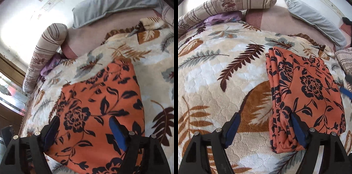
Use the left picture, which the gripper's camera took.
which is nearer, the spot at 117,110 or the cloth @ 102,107 When the spot at 117,110 and the cloth @ 102,107 are compared by distance to the camera, the closer is the spot at 117,110.
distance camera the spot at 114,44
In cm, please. The spot at 114,44 lies at roughly 33.9 cm from the camera.
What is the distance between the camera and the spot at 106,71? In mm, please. The spot at 106,71 appears at a camera distance of 214 mm.
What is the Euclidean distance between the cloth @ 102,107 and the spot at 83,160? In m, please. Straight-line distance, the cloth @ 102,107 to the spot at 83,160: 0.114 m.
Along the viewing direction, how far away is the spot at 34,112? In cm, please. The spot at 34,112 is at a depth of 47.4 cm.
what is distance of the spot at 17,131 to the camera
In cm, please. Seen from the camera, the spot at 17,131 lies at a depth of 64.1 cm.
